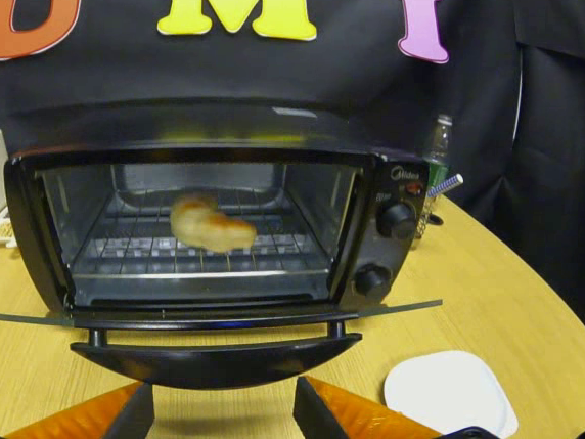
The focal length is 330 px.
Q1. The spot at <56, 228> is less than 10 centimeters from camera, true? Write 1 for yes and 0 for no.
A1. 0

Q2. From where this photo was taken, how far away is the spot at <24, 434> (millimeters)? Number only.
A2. 58

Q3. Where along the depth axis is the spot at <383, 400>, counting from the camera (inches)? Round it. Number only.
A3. 9

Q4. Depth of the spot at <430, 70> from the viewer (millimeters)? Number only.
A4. 679

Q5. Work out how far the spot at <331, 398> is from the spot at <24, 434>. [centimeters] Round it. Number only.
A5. 13

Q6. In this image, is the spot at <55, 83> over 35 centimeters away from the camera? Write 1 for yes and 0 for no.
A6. 1

